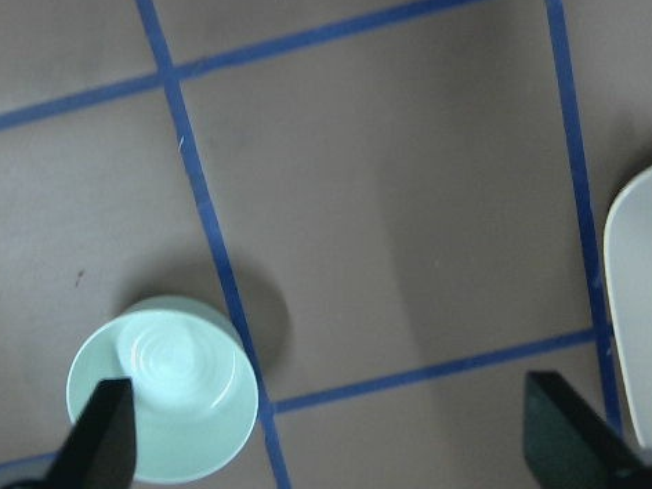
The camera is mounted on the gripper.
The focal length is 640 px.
- If the gripper were to line up with the mint-green bowl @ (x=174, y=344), would it shift left or right?
- Left
- how far do I still have to push forward to be even with the mint-green bowl
- 267 mm
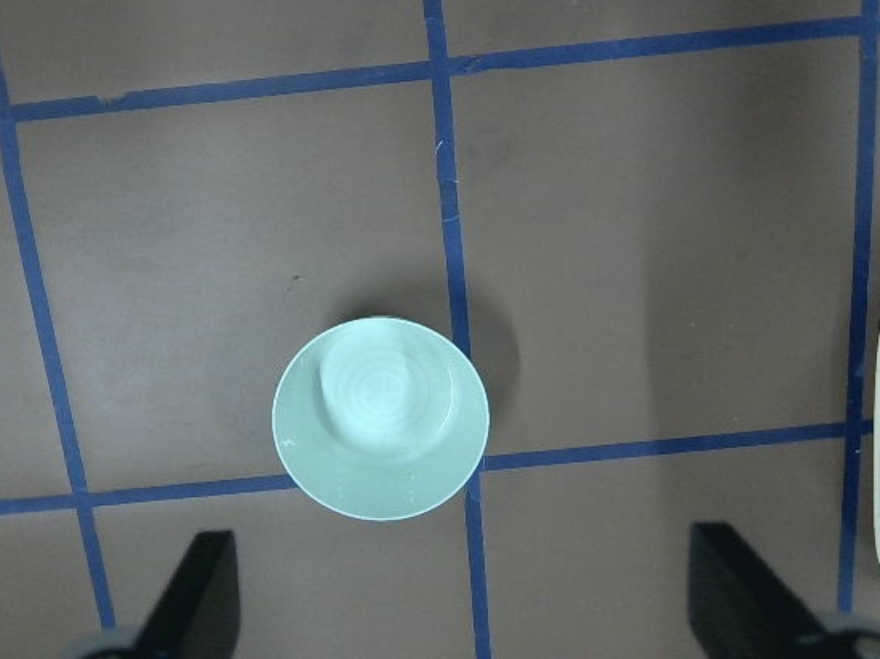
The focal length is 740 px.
- If the gripper were to line up with the mint-green bowl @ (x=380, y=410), would it shift left or right?
- Left
- how far do I still have to push forward to be even with the mint-green bowl
- 288 mm
